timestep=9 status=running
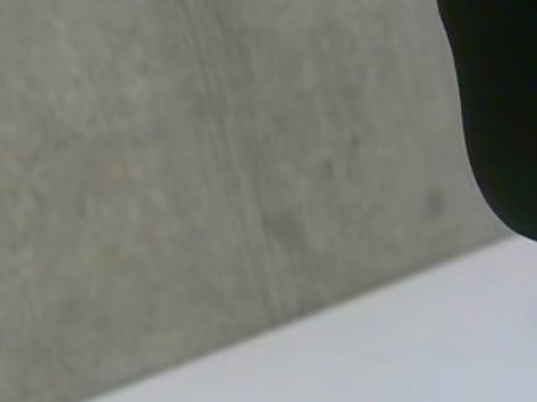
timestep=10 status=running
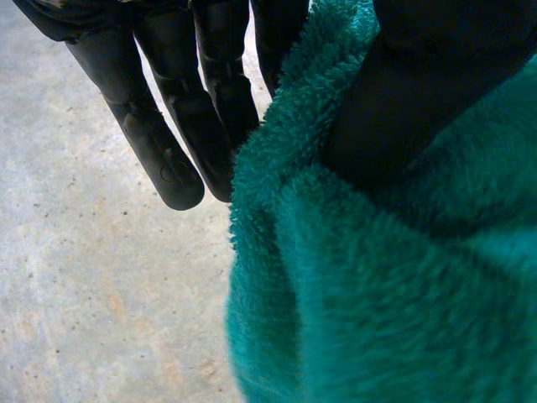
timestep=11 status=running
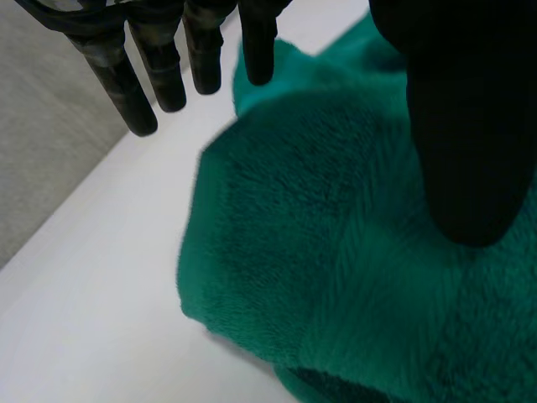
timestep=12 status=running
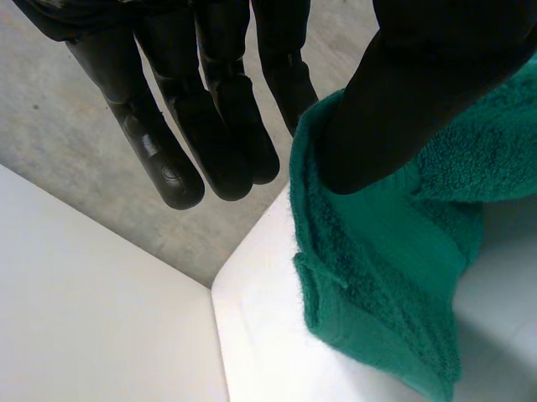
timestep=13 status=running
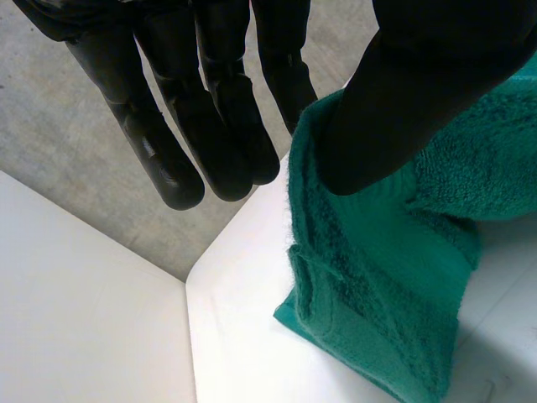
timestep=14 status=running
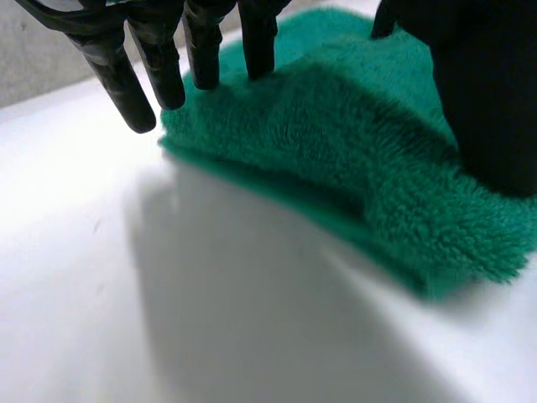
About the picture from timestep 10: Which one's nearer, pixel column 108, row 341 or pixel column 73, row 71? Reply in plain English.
Of pixel column 108, row 341 and pixel column 73, row 71, the shallower in depth is pixel column 108, row 341.
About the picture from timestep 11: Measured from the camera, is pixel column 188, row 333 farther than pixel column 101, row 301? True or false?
false
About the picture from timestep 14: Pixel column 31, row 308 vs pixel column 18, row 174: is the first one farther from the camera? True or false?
false
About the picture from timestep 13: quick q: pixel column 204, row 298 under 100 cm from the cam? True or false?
true
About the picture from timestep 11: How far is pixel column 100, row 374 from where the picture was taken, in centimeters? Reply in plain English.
The range from the camera to pixel column 100, row 374 is 30.0 cm.
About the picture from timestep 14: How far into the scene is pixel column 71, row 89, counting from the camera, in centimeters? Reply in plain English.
From where the picture was taken, pixel column 71, row 89 is about 53.6 cm away.
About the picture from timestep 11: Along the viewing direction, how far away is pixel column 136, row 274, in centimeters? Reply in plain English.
Seen from the camera, pixel column 136, row 274 lies at a depth of 37.0 cm.
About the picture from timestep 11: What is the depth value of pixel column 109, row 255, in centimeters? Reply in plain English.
Pixel column 109, row 255 has a depth from the camera of 41.0 cm.
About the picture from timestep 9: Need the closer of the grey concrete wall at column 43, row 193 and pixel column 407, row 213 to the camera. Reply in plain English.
Depth-wise, of the grey concrete wall at column 43, row 193 and pixel column 407, row 213, the nearer is the grey concrete wall at column 43, row 193.
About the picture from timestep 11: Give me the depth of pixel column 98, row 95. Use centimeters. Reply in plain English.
The camera is separated from pixel column 98, row 95 by 58.2 cm.
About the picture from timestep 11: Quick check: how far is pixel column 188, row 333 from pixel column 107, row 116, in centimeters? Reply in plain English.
The estimated distance from pixel column 107, row 116 to pixel column 188, row 333 is 46.5 cm.
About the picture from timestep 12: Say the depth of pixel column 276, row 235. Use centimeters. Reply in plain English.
Seen from the camera, pixel column 276, row 235 lies at a depth of 63.7 cm.
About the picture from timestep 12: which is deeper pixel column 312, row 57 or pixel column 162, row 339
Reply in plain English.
When pixel column 312, row 57 and pixel column 162, row 339 are compared by camera distance, the farther is pixel column 312, row 57.
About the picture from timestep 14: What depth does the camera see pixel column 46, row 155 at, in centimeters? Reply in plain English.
The z-distance from the camera to pixel column 46, row 155 is 38.5 cm.
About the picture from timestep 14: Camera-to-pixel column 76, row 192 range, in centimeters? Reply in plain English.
In camera coordinates, pixel column 76, row 192 has a depth of 32.8 cm.
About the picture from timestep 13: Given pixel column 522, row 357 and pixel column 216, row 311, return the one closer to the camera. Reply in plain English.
Between pixel column 522, row 357 and pixel column 216, row 311, the one that comes first in depth is pixel column 522, row 357.
